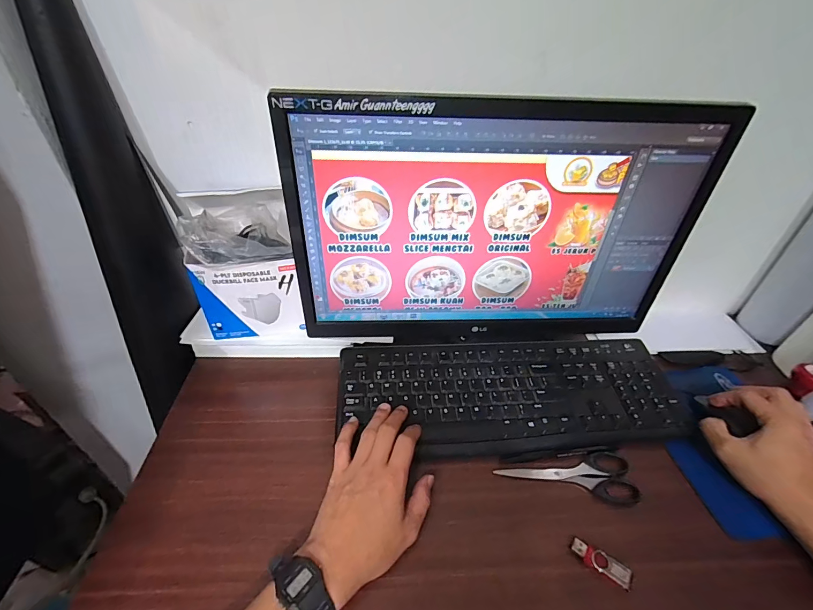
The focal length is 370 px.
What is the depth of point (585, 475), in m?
0.404
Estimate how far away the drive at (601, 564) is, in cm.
34.7
